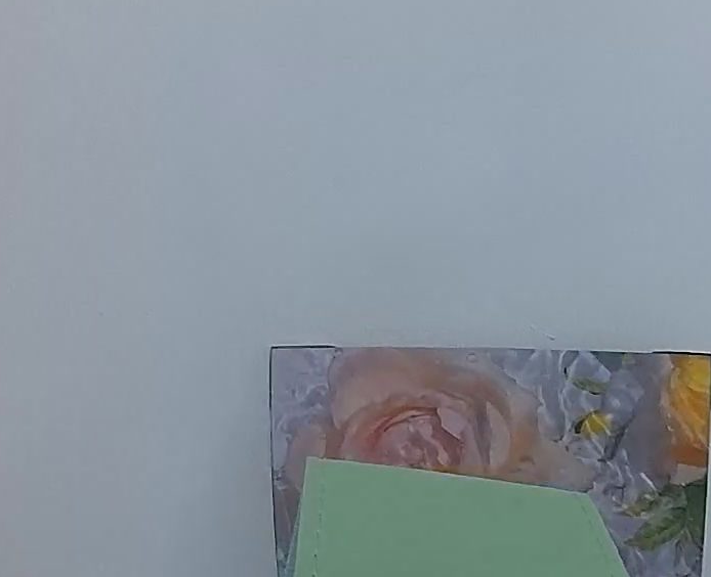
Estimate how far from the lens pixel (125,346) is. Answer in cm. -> around 41.4 centimetres
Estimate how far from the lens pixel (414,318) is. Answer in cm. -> around 40.5 centimetres
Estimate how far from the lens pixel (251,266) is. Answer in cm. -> around 40.7 centimetres
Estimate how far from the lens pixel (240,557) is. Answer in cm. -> around 42.1 centimetres
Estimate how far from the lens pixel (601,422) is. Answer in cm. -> around 37.5 centimetres
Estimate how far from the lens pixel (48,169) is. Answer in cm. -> around 40.9 centimetres
